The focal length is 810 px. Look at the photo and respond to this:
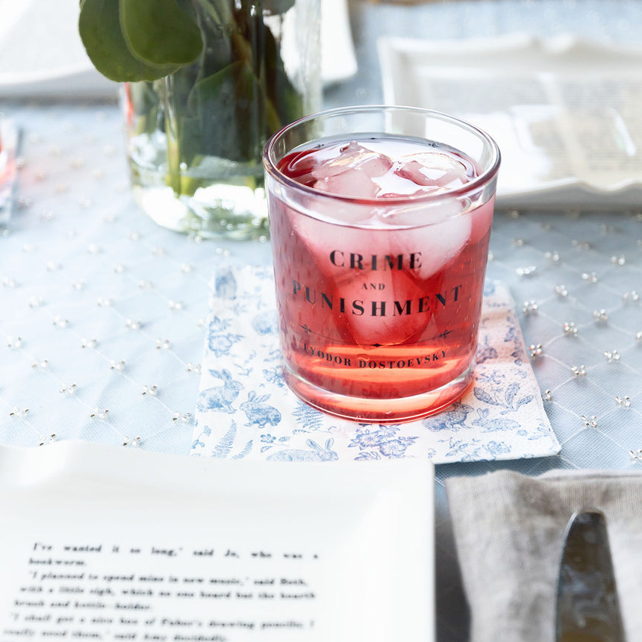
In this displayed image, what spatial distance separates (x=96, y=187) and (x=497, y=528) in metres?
0.47

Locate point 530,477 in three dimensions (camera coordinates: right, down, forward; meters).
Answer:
(0.09, 0.07, 0.36)

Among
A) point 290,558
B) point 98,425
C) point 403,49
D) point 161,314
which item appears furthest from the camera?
point 403,49

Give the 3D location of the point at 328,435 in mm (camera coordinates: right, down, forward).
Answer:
(4, 60, 428)

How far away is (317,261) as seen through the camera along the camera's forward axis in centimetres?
40

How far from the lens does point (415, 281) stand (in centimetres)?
39

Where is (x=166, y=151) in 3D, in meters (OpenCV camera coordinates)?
(-0.11, -0.12, 0.56)

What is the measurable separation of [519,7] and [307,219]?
76cm

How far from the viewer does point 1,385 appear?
1.55 feet

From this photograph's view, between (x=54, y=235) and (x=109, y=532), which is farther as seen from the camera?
(x=54, y=235)

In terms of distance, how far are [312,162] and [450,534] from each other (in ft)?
0.66

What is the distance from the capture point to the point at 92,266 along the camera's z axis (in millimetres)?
581

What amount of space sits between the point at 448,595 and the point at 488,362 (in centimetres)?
18

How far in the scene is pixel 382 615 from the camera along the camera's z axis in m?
0.30

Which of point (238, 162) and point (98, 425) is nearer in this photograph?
point (98, 425)

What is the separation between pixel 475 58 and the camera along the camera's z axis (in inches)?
31.5

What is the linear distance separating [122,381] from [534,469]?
0.78 feet

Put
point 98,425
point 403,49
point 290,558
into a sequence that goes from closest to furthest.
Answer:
point 290,558, point 98,425, point 403,49

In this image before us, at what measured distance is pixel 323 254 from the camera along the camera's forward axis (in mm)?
390

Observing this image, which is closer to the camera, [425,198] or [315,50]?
[425,198]

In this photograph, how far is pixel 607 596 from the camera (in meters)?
0.31

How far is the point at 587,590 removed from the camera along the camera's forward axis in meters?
0.31

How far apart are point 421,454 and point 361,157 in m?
0.16
